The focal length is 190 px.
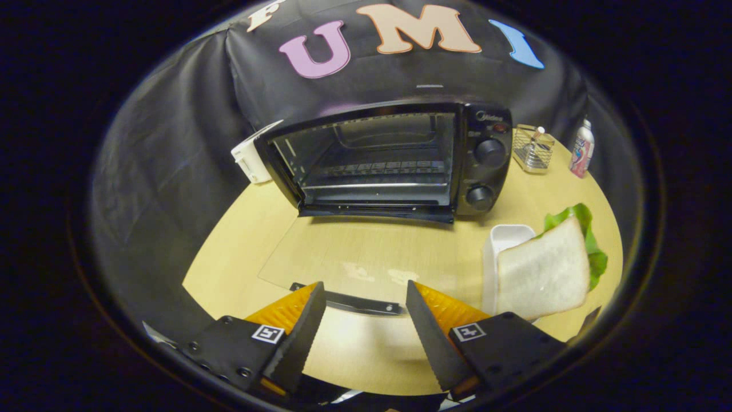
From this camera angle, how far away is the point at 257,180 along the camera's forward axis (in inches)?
18.59

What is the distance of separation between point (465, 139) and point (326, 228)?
0.845 feet

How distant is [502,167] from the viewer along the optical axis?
17.1 cm

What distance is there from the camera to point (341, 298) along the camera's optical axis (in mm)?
200

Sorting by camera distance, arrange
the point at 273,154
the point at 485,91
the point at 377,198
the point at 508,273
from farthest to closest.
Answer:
1. the point at 485,91
2. the point at 377,198
3. the point at 273,154
4. the point at 508,273

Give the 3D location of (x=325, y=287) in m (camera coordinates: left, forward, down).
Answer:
(0.063, 0.232, 0.115)

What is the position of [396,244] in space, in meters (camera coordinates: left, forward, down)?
(-0.036, 0.265, 0.051)

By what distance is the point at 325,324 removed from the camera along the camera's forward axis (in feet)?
0.624

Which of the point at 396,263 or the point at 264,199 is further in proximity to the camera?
the point at 264,199

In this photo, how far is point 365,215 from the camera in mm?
278

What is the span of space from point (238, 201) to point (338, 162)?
0.347 metres

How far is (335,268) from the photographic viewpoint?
252 millimetres

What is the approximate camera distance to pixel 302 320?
0.084 meters

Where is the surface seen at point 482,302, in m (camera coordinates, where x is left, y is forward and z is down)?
(-0.135, 0.172, 0.123)

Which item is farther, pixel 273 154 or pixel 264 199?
pixel 264 199

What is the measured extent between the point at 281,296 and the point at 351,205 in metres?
0.193

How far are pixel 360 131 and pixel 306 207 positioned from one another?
0.267 meters

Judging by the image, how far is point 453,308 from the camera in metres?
0.093

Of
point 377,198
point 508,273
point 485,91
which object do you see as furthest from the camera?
point 485,91

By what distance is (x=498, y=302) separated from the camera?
0.159 meters

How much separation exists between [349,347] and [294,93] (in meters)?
0.877

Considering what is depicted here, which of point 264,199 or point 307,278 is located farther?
point 264,199

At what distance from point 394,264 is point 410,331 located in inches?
4.09
